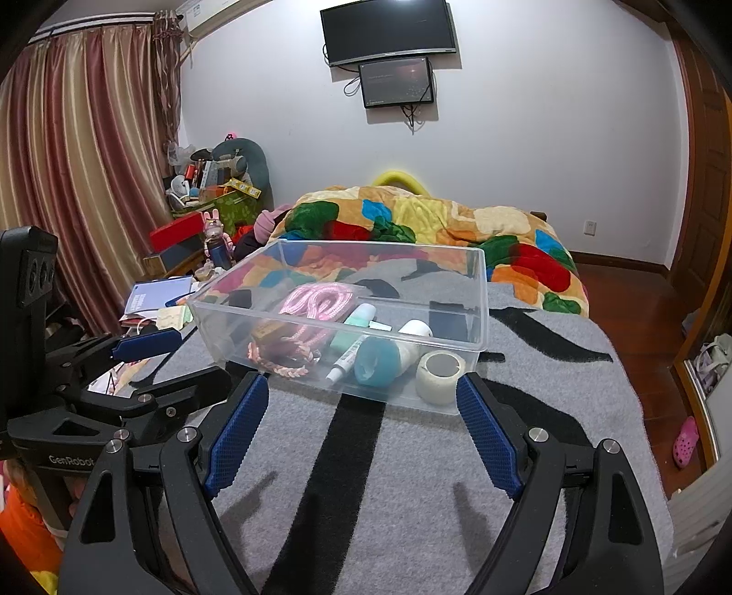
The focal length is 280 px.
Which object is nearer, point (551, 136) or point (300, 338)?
point (300, 338)

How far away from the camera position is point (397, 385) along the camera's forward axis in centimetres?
19.2

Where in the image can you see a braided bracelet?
(279, 364)

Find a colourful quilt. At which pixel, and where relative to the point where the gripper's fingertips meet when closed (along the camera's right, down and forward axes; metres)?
[412, 215], offset (0.158, -0.305, 0.689)

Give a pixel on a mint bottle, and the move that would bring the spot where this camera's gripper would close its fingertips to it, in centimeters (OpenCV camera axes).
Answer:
(352,327), offset (-0.5, -2.2, 4.9)

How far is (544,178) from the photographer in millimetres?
1291

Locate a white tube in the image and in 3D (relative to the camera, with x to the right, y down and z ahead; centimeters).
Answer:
(348,359), at (-0.8, 3.9, 19.5)

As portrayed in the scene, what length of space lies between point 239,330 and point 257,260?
119mm

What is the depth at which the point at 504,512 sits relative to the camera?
0.118 meters

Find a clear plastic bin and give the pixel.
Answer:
(481,293)

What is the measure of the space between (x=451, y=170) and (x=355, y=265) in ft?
4.763

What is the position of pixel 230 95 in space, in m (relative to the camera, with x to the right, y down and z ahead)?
(-0.900, -1.458, 1.419)

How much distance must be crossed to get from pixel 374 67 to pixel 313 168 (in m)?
0.766

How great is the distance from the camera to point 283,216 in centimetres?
95.2

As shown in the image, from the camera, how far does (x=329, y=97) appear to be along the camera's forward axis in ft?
4.457

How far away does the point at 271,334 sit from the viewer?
21.0cm

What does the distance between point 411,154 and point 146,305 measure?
59.86 inches

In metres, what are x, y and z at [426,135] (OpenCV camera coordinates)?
(0.378, -0.960, 1.374)

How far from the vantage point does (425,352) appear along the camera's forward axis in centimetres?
16.7

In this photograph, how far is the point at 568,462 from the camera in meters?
0.058

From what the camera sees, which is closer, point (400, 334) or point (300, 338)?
point (400, 334)

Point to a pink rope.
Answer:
(320, 300)

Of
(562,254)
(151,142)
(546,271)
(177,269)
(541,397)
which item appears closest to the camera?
(541,397)
